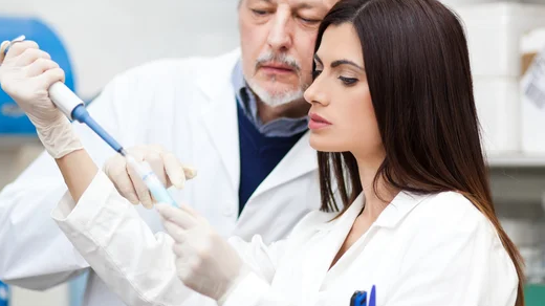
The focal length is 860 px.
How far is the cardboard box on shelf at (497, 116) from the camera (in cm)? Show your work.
Opposite edges: (495, 77), (502, 154)
Actual size ≈ 19.9 cm
Apparent size = √((502 − 495)² + (154 − 77)²) = 77 px
Distance = focal length × actual size / apparent size = 860 × 19.9 / 77 = 222.3 cm
